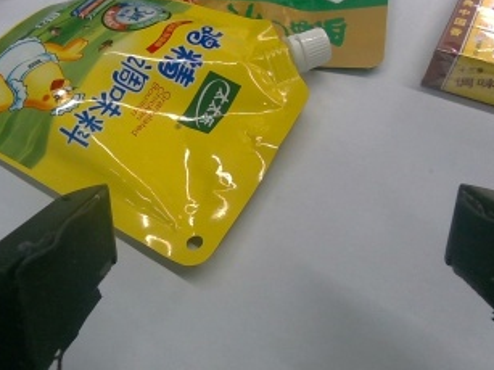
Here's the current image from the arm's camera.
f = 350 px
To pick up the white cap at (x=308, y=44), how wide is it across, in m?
0.023 m

